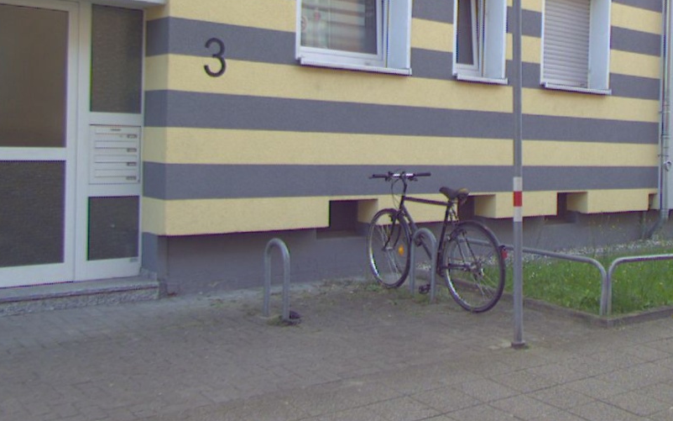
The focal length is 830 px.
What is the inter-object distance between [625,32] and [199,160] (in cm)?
587

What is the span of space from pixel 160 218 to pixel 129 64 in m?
1.24

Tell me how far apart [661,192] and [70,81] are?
24.7ft

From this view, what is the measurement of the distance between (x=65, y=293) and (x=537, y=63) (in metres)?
5.37

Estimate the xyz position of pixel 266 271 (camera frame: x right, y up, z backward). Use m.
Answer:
(-0.51, -0.43, -6.39)

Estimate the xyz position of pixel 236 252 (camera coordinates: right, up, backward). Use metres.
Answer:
(-0.84, -0.33, -7.29)

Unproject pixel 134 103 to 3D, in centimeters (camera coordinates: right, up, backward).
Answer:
(-163, 85, -700)

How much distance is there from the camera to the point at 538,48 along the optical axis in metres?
9.06

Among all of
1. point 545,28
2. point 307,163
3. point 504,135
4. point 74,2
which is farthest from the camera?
point 545,28

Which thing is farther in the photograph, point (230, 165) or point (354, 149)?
point (354, 149)

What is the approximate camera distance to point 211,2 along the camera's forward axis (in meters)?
6.80

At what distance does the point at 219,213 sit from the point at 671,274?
13.7 ft

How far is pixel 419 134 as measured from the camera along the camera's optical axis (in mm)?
8156

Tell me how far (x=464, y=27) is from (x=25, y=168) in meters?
4.91

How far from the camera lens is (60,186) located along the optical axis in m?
6.68

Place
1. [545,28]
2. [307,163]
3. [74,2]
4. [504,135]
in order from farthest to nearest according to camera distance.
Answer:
[545,28], [504,135], [307,163], [74,2]

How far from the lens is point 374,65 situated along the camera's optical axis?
7.72 metres

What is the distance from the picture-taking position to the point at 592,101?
381 inches

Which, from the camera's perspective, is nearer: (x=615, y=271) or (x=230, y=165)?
(x=230, y=165)

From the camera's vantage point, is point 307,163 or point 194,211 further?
point 307,163

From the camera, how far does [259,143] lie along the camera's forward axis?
7182 mm

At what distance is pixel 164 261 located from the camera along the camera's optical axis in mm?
6899

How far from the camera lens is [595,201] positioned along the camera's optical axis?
983 cm
